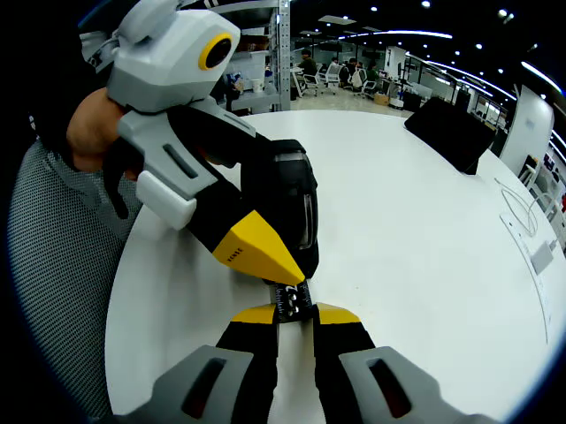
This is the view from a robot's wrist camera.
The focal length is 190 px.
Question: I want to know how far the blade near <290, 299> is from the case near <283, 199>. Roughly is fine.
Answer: 7 cm

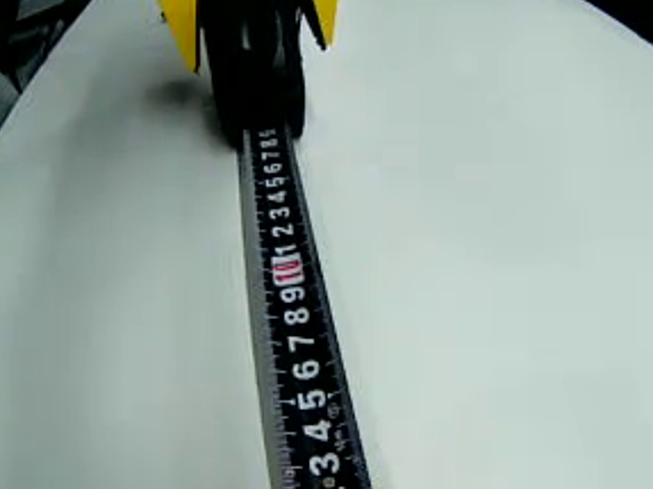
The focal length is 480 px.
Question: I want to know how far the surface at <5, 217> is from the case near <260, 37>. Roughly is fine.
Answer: 16 cm

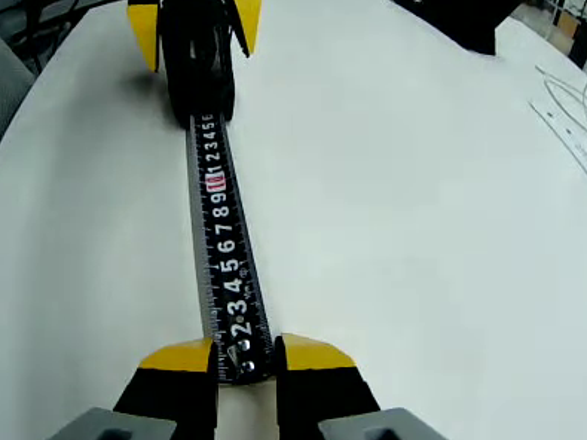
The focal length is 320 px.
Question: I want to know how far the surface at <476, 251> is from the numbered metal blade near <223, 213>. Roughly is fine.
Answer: 15 cm

